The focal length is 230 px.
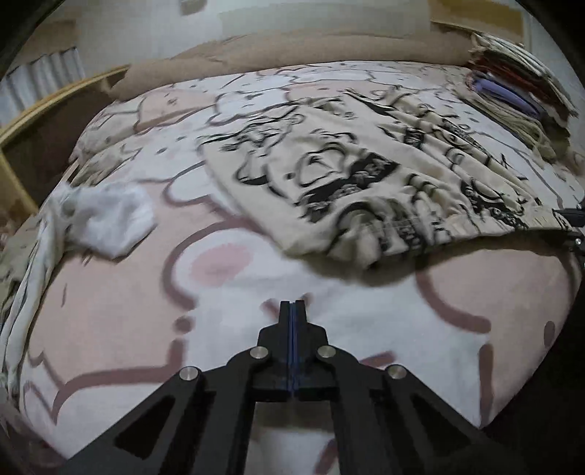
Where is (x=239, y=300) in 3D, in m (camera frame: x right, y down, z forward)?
(-0.032, 0.032, 0.137)

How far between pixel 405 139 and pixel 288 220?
187mm

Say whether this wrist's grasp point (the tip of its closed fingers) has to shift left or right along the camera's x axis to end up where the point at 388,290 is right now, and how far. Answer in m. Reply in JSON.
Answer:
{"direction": "right", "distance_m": 0.062}

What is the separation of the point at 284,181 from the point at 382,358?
6.92 inches

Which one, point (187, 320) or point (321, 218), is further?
point (321, 218)

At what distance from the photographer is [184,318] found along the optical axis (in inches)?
5.18

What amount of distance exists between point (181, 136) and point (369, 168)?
393 millimetres

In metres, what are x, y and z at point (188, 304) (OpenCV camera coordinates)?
(-0.069, 0.037, 0.138)

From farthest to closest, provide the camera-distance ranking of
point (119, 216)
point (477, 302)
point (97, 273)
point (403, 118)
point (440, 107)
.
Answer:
point (440, 107)
point (403, 118)
point (119, 216)
point (97, 273)
point (477, 302)

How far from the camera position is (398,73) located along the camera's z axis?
0.56m

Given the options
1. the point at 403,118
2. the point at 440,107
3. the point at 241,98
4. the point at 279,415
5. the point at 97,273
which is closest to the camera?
the point at 279,415

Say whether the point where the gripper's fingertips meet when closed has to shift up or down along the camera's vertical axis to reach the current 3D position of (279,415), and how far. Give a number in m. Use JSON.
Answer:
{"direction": "down", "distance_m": 0.048}

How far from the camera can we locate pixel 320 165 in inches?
8.32

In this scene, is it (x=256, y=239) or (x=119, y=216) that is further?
(x=119, y=216)

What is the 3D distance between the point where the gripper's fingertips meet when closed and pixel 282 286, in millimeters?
16

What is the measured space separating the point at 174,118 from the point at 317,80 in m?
0.42

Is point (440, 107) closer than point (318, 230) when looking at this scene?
No

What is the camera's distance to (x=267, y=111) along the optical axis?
0.38 metres

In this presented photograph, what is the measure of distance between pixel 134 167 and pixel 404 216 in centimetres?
45.1

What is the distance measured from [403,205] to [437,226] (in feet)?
0.10

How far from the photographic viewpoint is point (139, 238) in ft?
0.63

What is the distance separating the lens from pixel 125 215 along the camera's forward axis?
0.20m

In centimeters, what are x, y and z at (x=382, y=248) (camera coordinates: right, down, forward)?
(5.7, -0.1, 13.1)

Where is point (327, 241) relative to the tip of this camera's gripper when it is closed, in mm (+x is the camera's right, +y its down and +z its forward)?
(24, -40, 15)

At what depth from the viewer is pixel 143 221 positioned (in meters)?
0.21

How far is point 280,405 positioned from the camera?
9.4 centimetres

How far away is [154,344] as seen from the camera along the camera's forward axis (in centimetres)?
12.0
